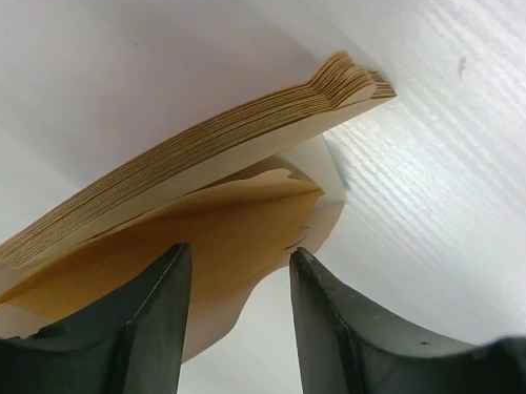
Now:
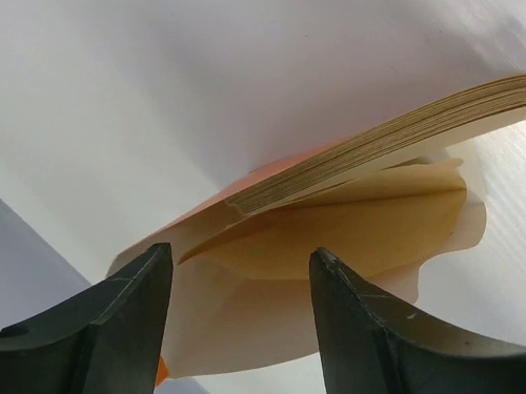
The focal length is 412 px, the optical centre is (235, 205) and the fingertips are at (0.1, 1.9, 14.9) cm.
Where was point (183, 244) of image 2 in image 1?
out of view
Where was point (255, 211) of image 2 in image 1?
[29, 261]
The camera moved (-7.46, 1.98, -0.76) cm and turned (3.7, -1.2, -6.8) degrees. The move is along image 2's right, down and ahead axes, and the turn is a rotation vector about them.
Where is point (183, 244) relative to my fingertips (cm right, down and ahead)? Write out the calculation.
Same point in image 1: out of view, so can't triangulate
Depth: about 15.5 cm
Right of the camera = (x - centre x) * depth / focal length = (183 - 235) * 15.5 / 412 = -2.0 cm
Down from the camera = (y - centre y) * depth / focal length = (244 - 205) * 15.5 / 412 = 1.5 cm
Offset = (right, down, depth) - fingertips = (-2.0, 1.5, 15.5) - (0.1, 1.9, 14.9) = (-2.1, -0.4, 0.6) cm
Between the fingers? maybe
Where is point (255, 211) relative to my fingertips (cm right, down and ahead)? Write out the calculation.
Same point in image 1: (29, 261)
Lens distortion: small
Corrected for the turn = (29, 261) rotated by (-3.7, 1.2, 6.8) degrees = (31, 263)
Disparity in x = 31 - 255 = -224 px
Pixels from centre = 31 - 235 = -204 px
Depth = (focal length * move right - pixels from centre * move ahead) / disparity = (412 * (-7.46) - (-204) * (-0.76)) / (-224) = (-3073.52 - 155.04) / (-224) = -3228.56 / (-224) = 14.4 cm
Right of the camera = (x - centre x) * depth / focal length = (255 - 235) * 14.4 / 412 = 0.7 cm
Down from the camera = (y - centre y) * depth / focal length = (211 - 205) * 14.4 / 412 = 0.2 cm
Offset = (right, down, depth) - fingertips = (0.7, 0.2, 14.4) - (0.1, 1.9, 14.9) = (0.6, -1.7, -0.5) cm
Between the fingers? maybe
